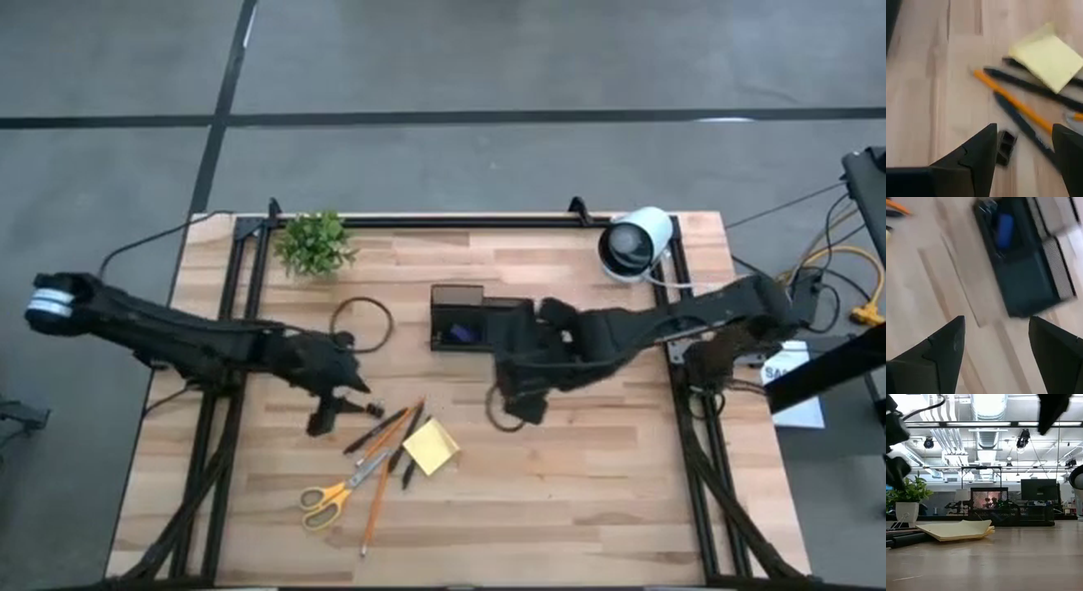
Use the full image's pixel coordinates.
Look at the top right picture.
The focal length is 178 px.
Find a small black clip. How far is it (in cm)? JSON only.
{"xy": [1006, 147], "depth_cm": 19.0}
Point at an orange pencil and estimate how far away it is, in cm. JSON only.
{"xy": [1013, 101], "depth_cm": 21.1}
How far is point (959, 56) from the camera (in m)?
0.24
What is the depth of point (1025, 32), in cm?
27.8
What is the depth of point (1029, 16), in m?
0.30
